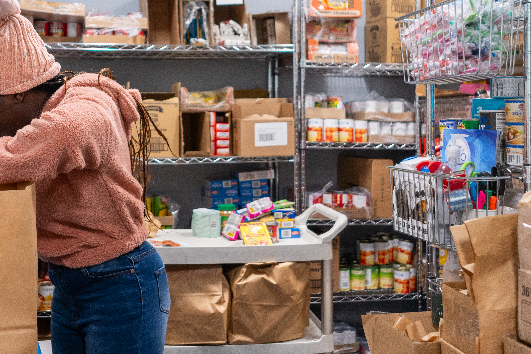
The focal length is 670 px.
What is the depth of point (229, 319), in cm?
262.2
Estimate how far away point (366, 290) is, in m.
3.396
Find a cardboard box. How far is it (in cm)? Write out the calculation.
Location: (164, 122)
Endpoints: (163, 92), (164, 156)
Size in pixels = sqrt((164 - 163)^2 + (156 - 92)^2) = 64 px
Actual size: about 29.7 cm
Distance = focal length * actual size / size in pixels = 670 * 29.7 / 64 = 310.9 cm
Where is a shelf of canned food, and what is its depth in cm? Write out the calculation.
Location: (164, 51)
Endpoints: (49, 51), (291, 52)
Size in pixels = sqrt((291 - 49)^2 + (52 - 51)^2) = 242 px
Actual size: about 119.5 cm
Distance = focal length * actual size / size in pixels = 670 * 119.5 / 242 = 330.8 cm
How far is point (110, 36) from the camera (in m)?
3.152
